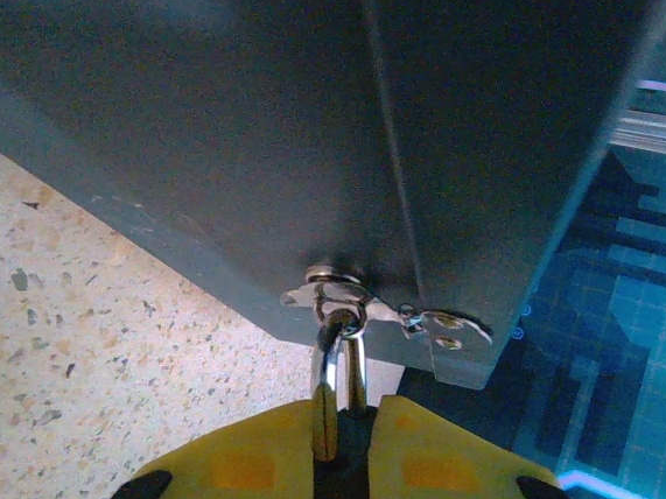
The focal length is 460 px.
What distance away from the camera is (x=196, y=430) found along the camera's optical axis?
0.573ft

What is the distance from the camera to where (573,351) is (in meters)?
0.633

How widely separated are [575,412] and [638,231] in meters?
0.276

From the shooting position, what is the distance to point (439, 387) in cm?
66.8

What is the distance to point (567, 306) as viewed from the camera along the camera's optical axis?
651 mm

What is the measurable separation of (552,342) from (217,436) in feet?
2.196

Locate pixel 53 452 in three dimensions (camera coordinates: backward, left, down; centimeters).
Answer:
(-11.4, 7.1, 5.2)

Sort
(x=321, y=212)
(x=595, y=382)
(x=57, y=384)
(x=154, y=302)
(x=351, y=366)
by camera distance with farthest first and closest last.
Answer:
(x=595, y=382) → (x=154, y=302) → (x=57, y=384) → (x=351, y=366) → (x=321, y=212)

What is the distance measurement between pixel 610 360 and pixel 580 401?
7.1 cm

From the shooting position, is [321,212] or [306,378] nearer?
[321,212]

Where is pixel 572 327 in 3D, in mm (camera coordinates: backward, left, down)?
(-642, -342, 111)

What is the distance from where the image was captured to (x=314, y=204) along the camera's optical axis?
5.9cm

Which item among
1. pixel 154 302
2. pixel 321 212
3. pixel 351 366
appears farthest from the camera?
pixel 154 302

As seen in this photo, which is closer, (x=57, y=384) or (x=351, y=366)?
(x=351, y=366)

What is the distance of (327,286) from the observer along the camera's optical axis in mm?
81

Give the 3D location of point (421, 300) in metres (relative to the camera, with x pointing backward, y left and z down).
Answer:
(-0.080, -0.016, 0.009)

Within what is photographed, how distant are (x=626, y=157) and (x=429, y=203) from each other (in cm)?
77.7

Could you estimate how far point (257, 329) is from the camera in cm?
19.5

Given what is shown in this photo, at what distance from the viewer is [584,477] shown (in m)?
0.587

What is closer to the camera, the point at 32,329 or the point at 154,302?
the point at 32,329

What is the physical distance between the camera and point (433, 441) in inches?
2.81

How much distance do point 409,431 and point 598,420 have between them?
661 mm

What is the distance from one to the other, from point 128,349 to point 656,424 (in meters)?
0.690
